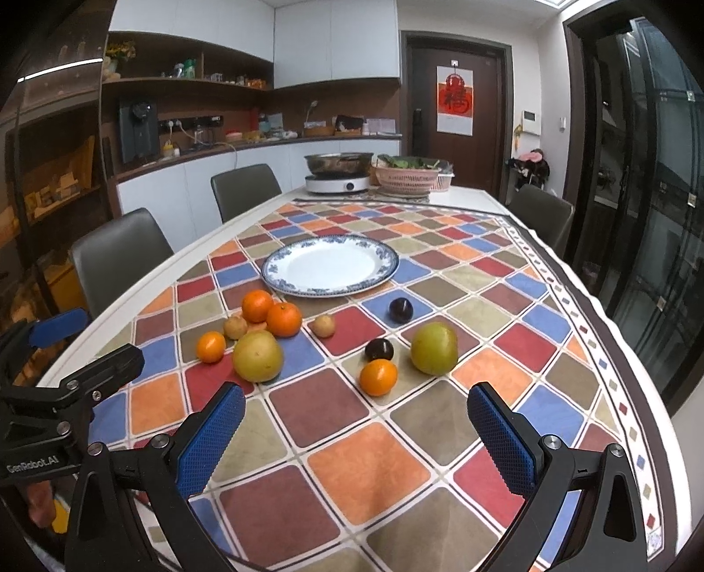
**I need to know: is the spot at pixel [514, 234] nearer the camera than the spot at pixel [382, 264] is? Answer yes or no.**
No.

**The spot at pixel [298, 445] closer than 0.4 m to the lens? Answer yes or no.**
Yes.

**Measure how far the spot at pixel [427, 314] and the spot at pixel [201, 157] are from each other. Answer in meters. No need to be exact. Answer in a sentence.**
The spot at pixel [427, 314] and the spot at pixel [201, 157] sit about 1.35 m from each other.

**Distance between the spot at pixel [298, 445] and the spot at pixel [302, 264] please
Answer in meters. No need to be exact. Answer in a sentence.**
The vector from the spot at pixel [298, 445] to the spot at pixel [302, 264] has a length of 0.31 m.

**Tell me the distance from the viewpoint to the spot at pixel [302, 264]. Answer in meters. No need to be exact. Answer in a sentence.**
The image puts the spot at pixel [302, 264] at a depth of 0.44 m.

